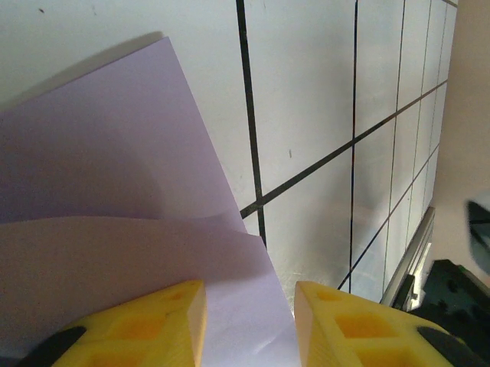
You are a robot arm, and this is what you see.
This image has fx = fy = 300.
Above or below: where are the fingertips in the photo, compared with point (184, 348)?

above

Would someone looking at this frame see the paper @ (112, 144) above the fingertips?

yes

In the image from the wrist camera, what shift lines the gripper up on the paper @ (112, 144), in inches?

1.3 inches left / 1.9 inches up

